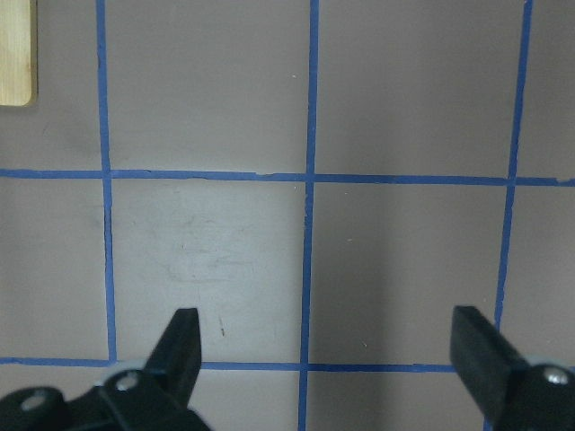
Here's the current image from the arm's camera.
how far away is the spot at (240, 221) from the camera in this shot
A rough figure will do. Spell it out.
Answer: Fifty-one centimetres.
Depth estimate for the spot at (220, 25), please. A rough figure will do. Spell it out.
Answer: Forty-eight centimetres.
How much distance separates the camera from the spot at (435, 321)? A rough figure will do. Spell it out.
Answer: Fifty-three centimetres.
